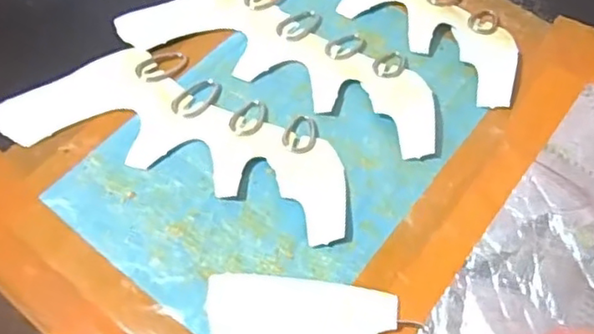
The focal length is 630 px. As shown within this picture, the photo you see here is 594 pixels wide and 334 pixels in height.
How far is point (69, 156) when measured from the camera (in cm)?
38.3

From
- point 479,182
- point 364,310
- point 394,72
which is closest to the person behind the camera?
point 364,310

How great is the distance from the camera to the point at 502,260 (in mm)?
329

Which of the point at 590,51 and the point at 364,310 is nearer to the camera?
the point at 364,310

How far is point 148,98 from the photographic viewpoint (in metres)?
0.40

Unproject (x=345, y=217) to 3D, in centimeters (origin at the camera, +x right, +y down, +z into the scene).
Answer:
(2.7, 2.8, 34.8)

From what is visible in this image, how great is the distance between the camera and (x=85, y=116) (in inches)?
15.49

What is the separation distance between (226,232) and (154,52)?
0.449 feet

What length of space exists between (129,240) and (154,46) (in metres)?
0.13

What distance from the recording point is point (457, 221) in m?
0.34

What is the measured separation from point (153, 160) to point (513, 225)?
0.684 ft

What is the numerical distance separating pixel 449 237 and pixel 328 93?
11.8 centimetres

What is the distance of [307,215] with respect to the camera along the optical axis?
1.148 ft

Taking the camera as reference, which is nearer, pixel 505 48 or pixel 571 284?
pixel 571 284

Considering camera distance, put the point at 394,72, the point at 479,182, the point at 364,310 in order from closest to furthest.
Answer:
the point at 364,310, the point at 479,182, the point at 394,72

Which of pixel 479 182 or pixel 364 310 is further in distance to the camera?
pixel 479 182

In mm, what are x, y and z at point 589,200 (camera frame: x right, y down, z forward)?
(165, 20, 340)

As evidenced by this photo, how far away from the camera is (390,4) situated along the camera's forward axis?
1.383ft

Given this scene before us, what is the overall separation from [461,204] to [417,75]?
93mm

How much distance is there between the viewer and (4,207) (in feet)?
1.21

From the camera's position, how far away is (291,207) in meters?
0.35

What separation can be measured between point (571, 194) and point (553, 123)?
0.05 metres

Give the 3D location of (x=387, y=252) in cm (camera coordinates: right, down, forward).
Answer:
(4.9, 4.6, 33.6)
